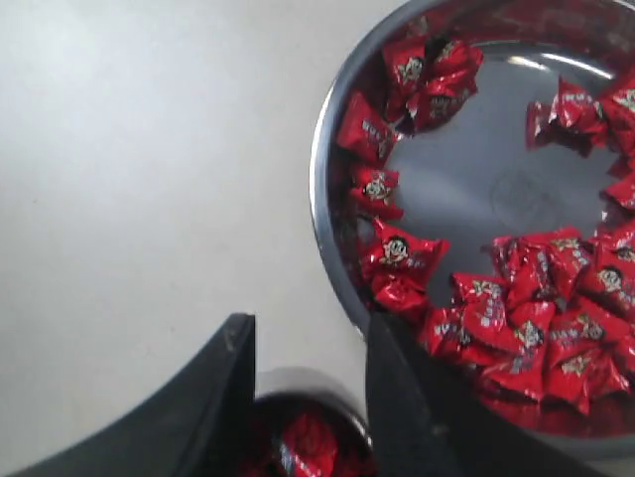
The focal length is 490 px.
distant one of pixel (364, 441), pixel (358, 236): Pixel (358, 236).
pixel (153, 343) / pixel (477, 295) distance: 16.1 cm.
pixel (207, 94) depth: 28.2 cm.
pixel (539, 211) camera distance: 26.7 cm.
